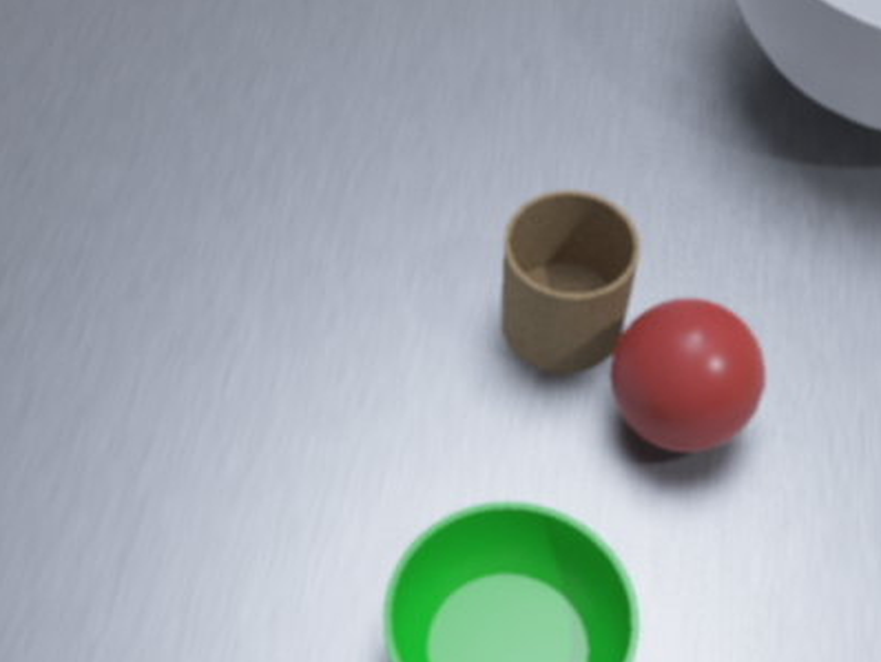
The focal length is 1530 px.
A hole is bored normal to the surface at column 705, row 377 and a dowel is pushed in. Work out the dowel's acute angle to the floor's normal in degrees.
35°.
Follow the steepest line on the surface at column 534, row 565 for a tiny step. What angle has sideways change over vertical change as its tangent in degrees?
48°.
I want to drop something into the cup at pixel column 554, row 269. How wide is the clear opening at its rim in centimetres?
4.7 cm.
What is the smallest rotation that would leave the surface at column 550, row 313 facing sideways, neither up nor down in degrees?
1°.
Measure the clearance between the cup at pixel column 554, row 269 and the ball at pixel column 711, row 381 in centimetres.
0.7 cm.
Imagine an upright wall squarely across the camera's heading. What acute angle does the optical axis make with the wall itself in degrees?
34°.
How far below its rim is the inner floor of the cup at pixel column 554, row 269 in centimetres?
4.3 cm.
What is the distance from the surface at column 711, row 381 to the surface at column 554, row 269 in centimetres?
10.3 cm.
